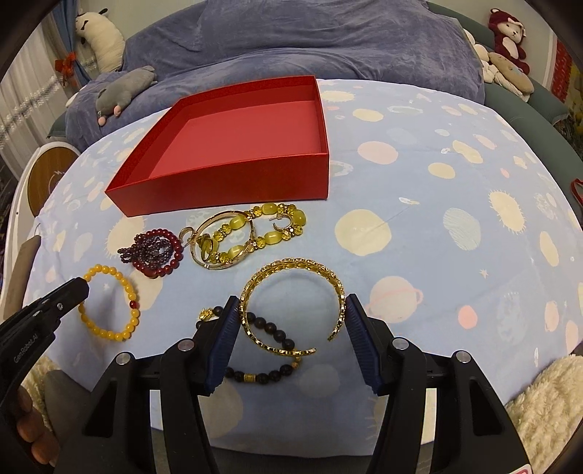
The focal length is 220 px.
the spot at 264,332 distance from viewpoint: 0.143 m
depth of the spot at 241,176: 0.176 m
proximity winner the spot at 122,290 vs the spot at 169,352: The spot at 169,352
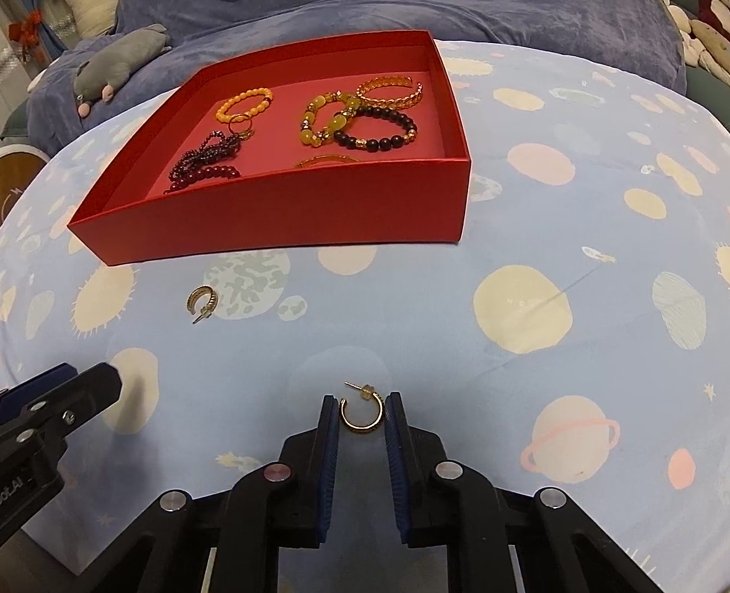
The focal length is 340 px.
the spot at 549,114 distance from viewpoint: 0.231 m
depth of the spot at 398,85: 0.270 m
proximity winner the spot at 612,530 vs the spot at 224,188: The spot at 612,530
